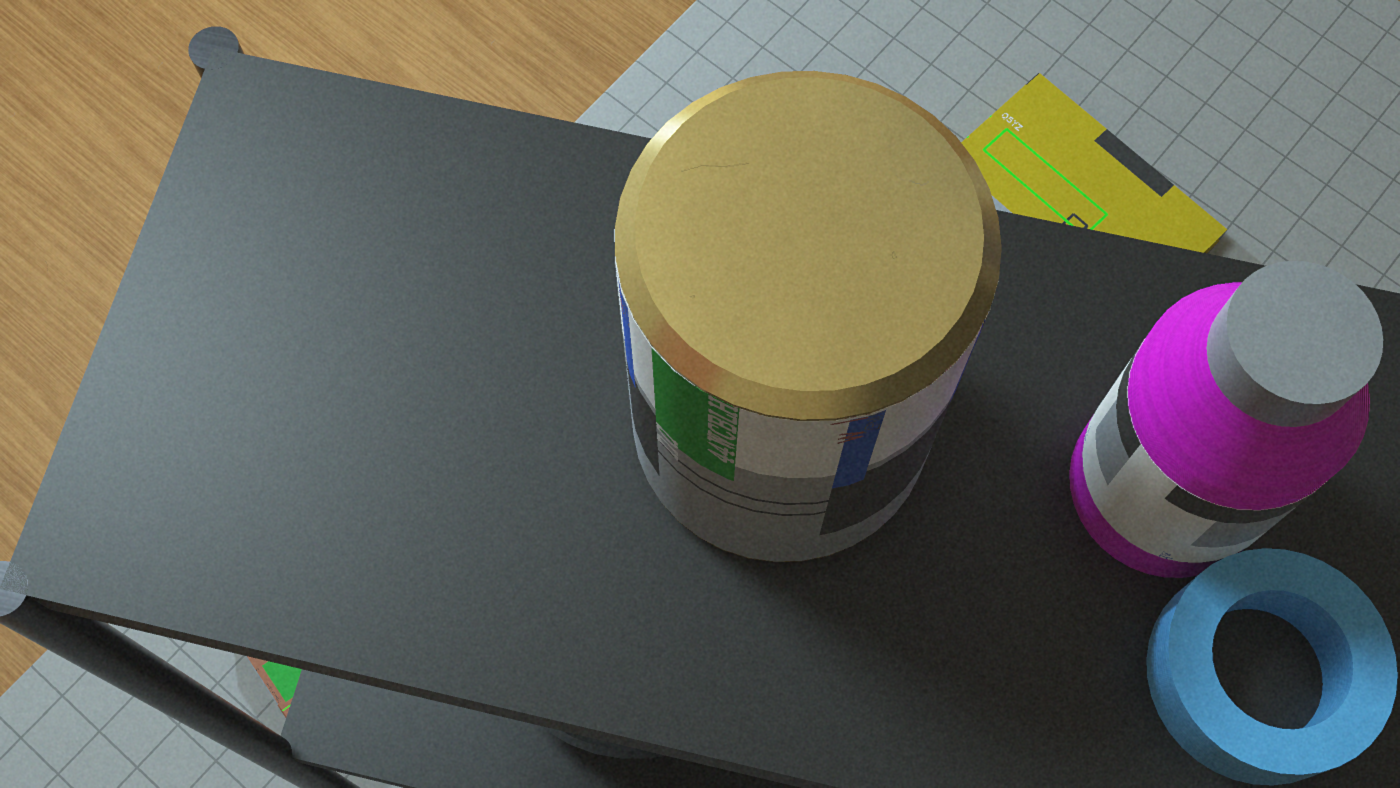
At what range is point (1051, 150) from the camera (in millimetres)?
1058

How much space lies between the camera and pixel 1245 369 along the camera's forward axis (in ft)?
1.011

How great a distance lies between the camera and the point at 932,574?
0.394m

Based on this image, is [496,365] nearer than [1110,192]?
Yes

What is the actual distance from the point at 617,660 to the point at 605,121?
742 mm

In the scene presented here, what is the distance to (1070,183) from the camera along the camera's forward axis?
3.444 ft

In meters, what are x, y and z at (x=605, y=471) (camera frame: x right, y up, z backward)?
(-0.024, -0.019, -0.403)

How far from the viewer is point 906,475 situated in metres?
0.361

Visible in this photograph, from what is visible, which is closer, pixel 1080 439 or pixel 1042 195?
pixel 1080 439

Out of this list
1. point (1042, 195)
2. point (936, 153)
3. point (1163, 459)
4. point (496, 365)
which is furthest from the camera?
point (1042, 195)

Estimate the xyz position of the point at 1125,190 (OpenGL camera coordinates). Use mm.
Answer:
(277, 132, -1048)

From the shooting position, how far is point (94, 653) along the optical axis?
44.1cm

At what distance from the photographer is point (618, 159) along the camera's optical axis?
1.424ft

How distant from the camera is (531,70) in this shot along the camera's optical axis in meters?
1.795

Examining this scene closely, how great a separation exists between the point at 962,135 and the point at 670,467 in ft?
2.523

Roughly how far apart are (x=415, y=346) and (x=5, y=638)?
1324 millimetres

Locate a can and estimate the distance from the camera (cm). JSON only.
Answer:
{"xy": [798, 306], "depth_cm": 29.9}

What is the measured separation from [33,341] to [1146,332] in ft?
4.917
